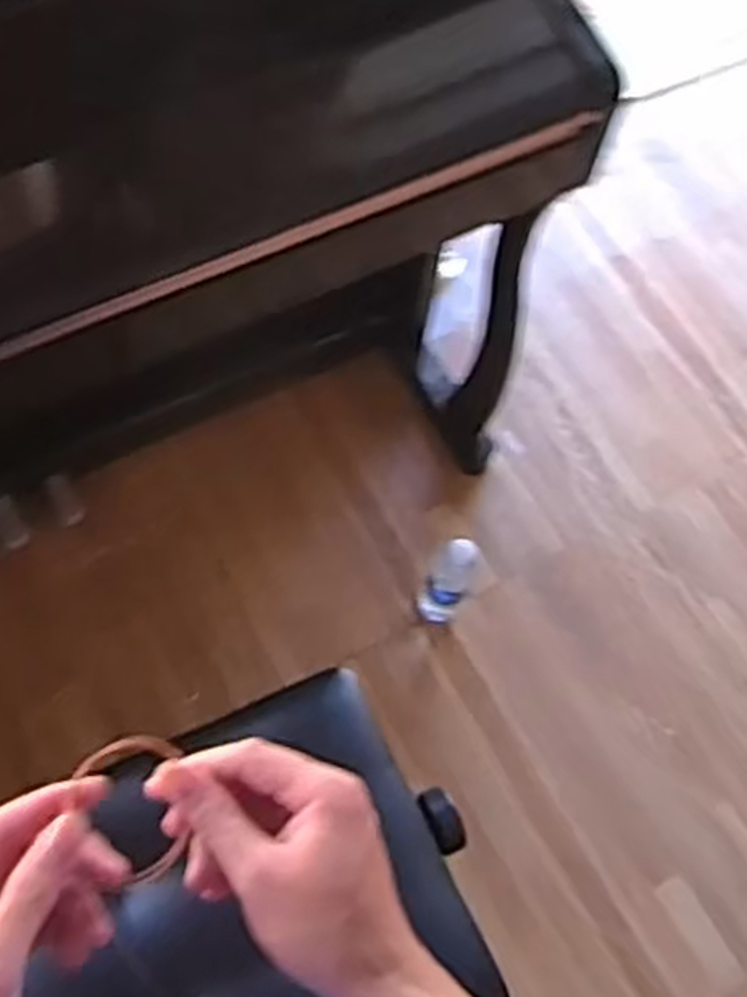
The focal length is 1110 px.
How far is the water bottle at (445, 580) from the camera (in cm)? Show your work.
Edge pixels: (465, 538), (432, 623)
True size ≈ 12.8 cm
Apparent size = sqrt((465 - 432)^2 + (623 - 538)^2) = 91 px
Depth = focal length * true size / apparent size = 1110 * 12.8 / 91 = 156.1 cm
